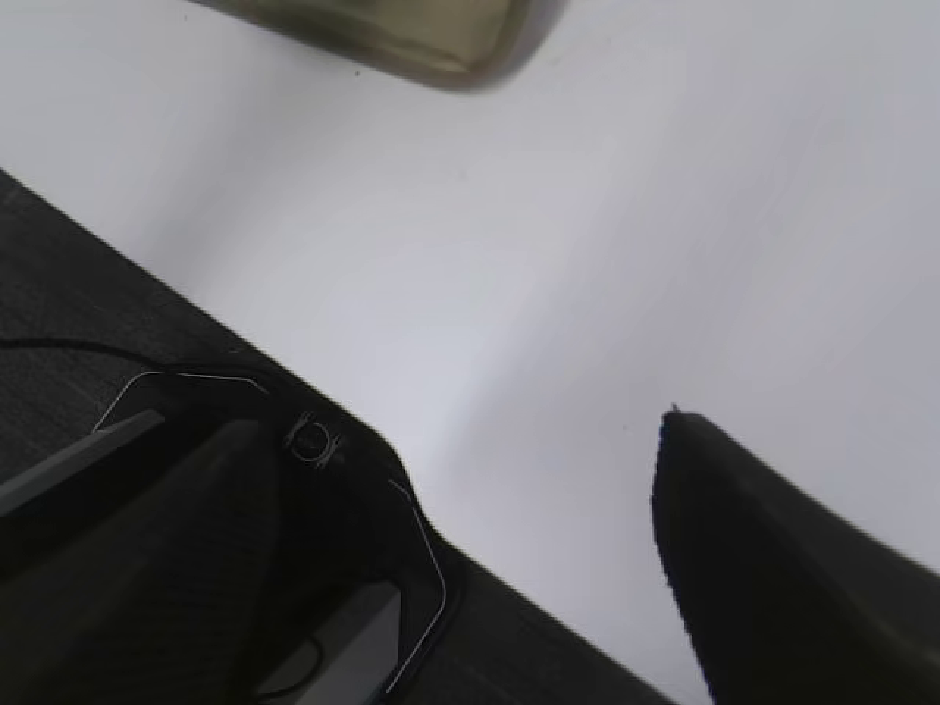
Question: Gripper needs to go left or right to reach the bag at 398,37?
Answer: Looks like left.

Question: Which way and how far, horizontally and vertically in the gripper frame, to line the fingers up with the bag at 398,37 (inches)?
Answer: You'd move 1.2 inches left and 2.1 inches up.

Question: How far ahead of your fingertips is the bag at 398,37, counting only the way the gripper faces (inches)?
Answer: 12.5 inches more.

